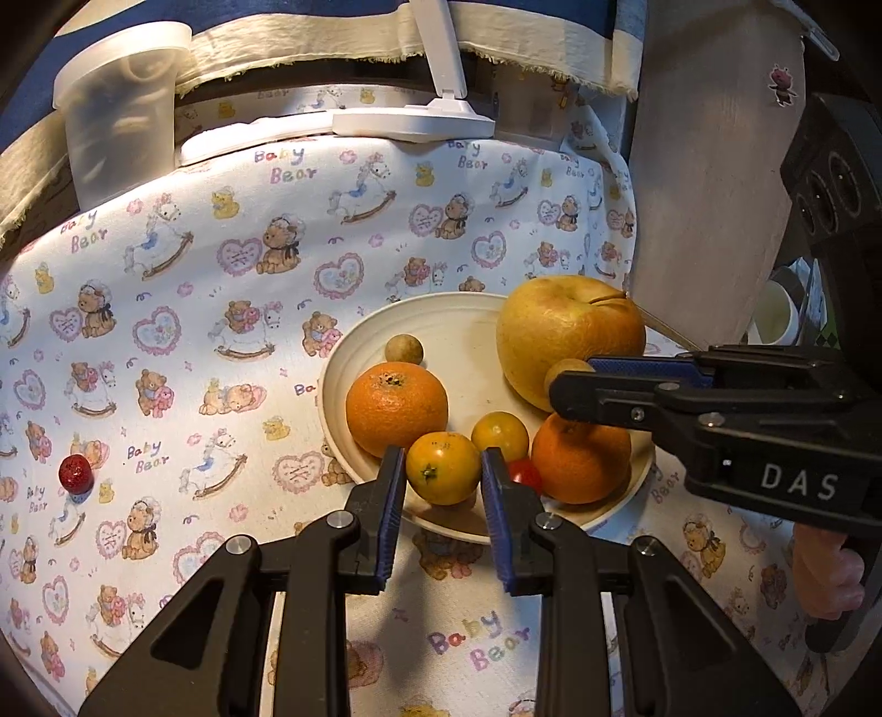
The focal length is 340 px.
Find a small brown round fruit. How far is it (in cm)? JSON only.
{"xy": [404, 349], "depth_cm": 20.9}
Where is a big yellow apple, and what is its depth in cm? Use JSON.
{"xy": [568, 337], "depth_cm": 15.2}
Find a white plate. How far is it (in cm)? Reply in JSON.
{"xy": [469, 331], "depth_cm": 25.3}
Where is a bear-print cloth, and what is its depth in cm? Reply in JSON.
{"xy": [221, 331], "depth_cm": 18.7}
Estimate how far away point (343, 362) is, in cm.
19.8
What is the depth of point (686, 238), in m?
0.275
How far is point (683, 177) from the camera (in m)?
0.248
